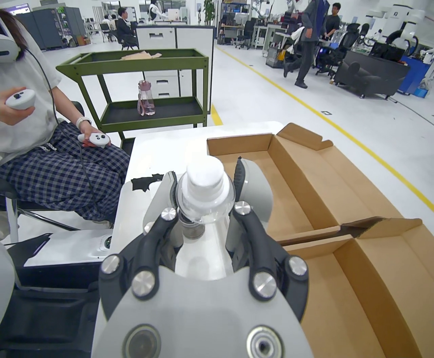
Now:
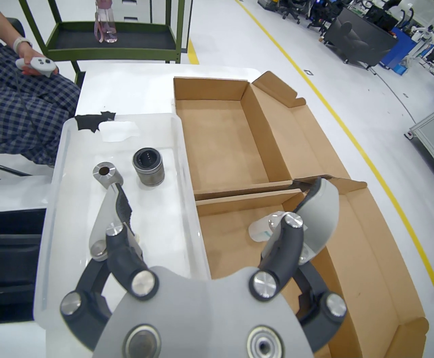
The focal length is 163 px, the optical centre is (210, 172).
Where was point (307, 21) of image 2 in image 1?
[314, 69]
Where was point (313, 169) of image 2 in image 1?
[359, 212]
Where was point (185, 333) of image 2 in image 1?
on the gripper
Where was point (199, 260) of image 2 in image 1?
hidden
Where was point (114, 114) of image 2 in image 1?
[162, 175]
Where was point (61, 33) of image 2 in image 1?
[111, 110]
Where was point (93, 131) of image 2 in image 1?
[144, 191]
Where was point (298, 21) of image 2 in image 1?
[306, 71]
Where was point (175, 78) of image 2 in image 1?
[208, 140]
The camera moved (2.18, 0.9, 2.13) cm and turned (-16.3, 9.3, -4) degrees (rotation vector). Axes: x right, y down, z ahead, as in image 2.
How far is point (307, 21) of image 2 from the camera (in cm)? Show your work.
In image 1: (314, 69)
Lens distortion: too large to triangulate
Depth by eye ≈ 334.9 cm
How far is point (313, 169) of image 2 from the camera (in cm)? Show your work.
In image 1: (359, 212)
Lens distortion: too large to triangulate
Depth by eye ≈ 42.0 cm
